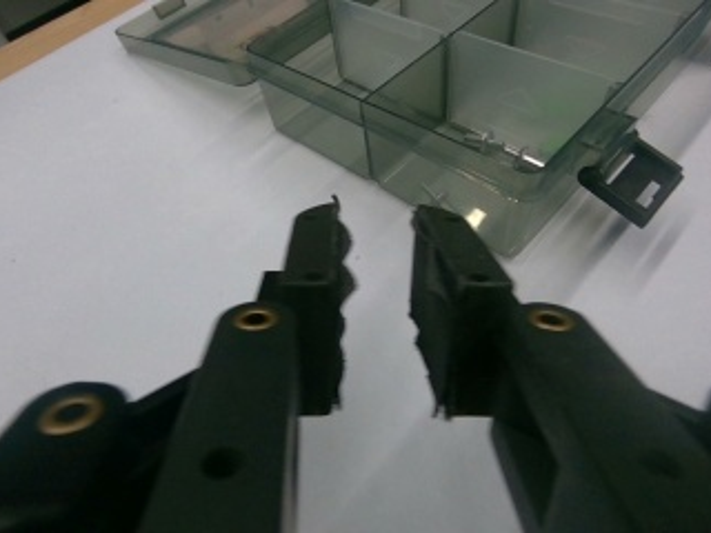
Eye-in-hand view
Roughly how far is pixel (396, 420) from pixel (434, 49) in the actual scene? (Unit: centimetres) 13.0cm
How far is pixel (305, 276) to pixel (632, 152)? (Unit: centimetres) 13.1cm
For pixel (127, 443) and pixel (396, 420), which is farther from the camera? Pixel (396, 420)
Pixel (265, 316) nearer to the lens than pixel (321, 152)? (yes/no) Yes
Find the distance between pixel (434, 49) and the camera. (Unit: centimetres) 17.6cm
How far does pixel (305, 276) lie from the point of view of this shot? (Unit: centimetres) 8.1cm
How far back from the lens is pixel (632, 152)? (Unit: centimetres) 15.8cm
